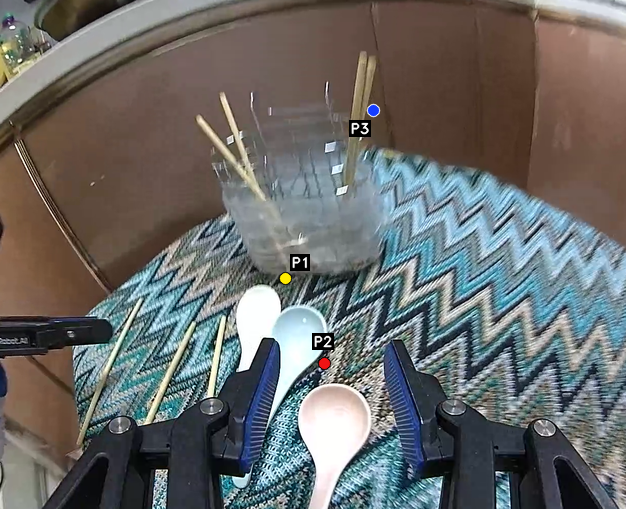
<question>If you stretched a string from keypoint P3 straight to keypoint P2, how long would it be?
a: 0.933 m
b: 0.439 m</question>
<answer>b: 0.439 m</answer>
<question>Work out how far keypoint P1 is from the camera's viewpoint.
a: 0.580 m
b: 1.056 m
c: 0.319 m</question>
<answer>c: 0.319 m</answer>
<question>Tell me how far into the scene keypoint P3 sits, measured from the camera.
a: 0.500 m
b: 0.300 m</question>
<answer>a: 0.500 m</answer>
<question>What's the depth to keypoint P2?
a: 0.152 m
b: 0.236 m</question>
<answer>b: 0.236 m</answer>
